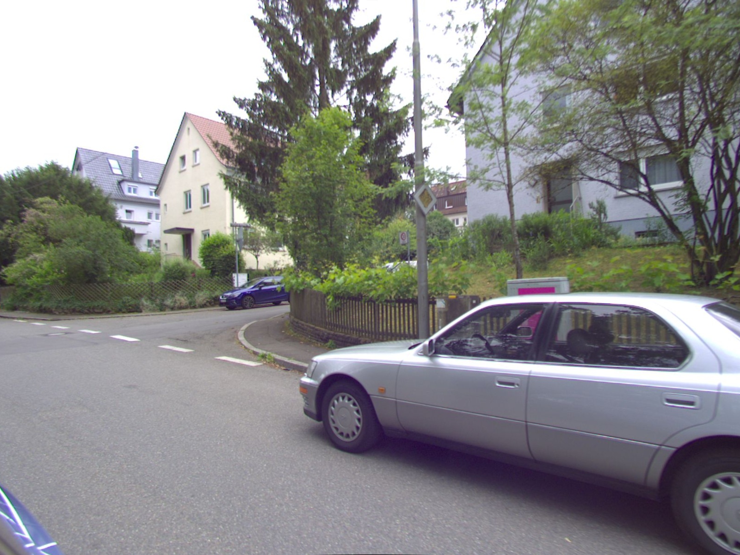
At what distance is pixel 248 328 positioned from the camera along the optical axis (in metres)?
13.7

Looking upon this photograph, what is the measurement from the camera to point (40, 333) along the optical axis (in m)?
14.6

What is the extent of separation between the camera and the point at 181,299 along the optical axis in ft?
74.1

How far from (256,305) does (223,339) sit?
9.58 meters

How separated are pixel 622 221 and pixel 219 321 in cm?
1399

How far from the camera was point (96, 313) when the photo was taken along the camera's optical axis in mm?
22017

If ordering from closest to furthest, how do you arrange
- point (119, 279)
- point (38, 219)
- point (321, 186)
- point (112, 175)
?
1. point (321, 186)
2. point (119, 279)
3. point (38, 219)
4. point (112, 175)

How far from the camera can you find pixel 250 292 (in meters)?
21.3

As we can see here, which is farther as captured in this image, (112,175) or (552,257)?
(112,175)

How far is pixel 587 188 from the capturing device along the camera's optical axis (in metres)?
15.9

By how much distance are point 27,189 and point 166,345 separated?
90.0 ft

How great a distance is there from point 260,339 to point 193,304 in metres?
12.8

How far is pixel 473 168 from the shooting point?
6.49 m

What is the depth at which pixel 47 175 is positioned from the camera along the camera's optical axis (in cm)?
3089

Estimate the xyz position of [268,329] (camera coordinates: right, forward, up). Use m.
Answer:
(-2.87, 13.15, -1.44)

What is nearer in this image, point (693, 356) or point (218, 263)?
point (693, 356)

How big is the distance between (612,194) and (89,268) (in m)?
22.7

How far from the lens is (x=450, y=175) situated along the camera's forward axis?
7.48 metres

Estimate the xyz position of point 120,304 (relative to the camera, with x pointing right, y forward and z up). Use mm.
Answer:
(-11768, 21965, -1232)

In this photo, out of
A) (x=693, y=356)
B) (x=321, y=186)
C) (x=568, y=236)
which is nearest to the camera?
(x=693, y=356)

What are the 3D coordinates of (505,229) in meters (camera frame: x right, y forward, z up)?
(4.73, 16.05, 1.62)

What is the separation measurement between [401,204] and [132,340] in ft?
29.3

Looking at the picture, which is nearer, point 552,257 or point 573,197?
point 552,257
